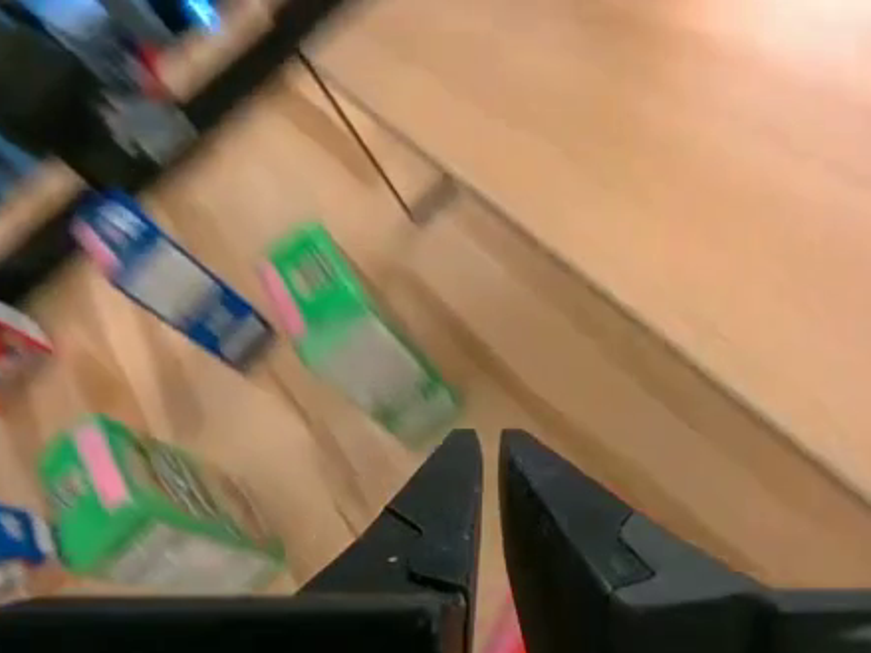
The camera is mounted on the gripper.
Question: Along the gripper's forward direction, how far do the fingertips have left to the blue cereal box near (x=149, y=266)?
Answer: The blue cereal box near (x=149, y=266): 10.5 inches.

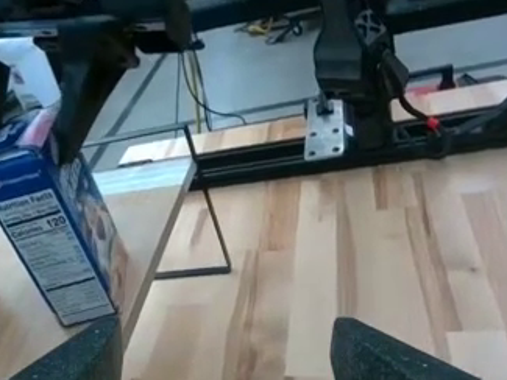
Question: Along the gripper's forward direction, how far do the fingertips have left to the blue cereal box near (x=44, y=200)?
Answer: The blue cereal box near (x=44, y=200): 6.8 inches.

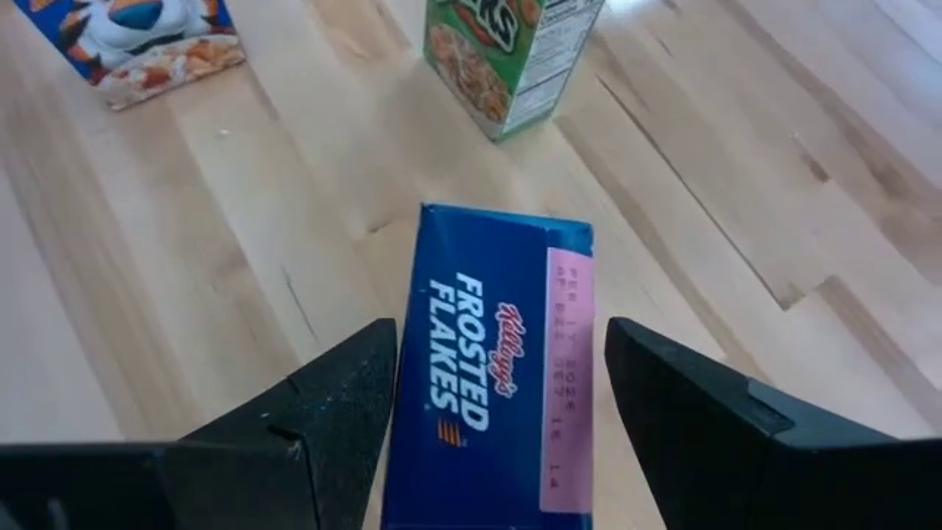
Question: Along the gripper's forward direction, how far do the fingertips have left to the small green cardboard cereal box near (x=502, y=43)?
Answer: The small green cardboard cereal box near (x=502, y=43): 5.2 inches.

